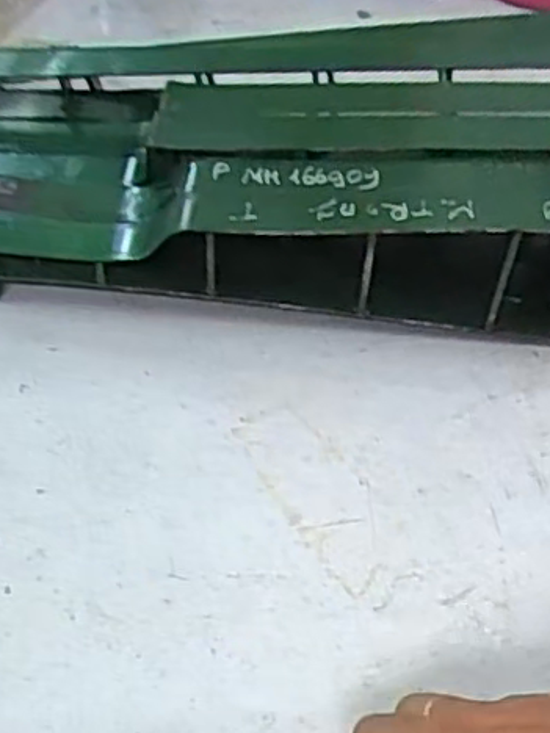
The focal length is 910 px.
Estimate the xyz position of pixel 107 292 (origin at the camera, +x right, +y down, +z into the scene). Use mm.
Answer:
(-100, -43, 564)

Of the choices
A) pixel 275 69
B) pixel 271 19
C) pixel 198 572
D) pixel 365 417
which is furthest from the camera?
pixel 271 19

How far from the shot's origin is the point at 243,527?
47.0 centimetres

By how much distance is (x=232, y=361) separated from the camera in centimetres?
53.6

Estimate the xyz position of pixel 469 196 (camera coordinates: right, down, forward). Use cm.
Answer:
(10.7, -9.3, 50.5)

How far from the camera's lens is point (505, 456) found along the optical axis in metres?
0.50

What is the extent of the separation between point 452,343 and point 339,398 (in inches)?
3.26

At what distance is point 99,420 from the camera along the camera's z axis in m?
0.51

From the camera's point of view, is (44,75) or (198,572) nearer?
(198,572)

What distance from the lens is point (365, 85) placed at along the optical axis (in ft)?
1.86

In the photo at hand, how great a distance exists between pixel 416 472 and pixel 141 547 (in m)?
0.15

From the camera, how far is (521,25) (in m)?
0.59

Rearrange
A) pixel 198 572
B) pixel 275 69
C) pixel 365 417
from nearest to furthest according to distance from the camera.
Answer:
pixel 198 572
pixel 365 417
pixel 275 69

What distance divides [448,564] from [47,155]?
358mm

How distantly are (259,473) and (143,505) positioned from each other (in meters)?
0.06

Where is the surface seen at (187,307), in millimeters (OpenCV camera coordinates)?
(-52, -34, 562)

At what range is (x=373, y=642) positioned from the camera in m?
0.42

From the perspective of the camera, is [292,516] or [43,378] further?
[43,378]

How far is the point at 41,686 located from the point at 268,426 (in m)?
0.18

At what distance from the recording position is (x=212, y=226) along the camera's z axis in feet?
1.66

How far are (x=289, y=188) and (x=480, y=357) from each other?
0.494ft

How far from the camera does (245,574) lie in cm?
44.9

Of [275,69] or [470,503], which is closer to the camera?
[470,503]
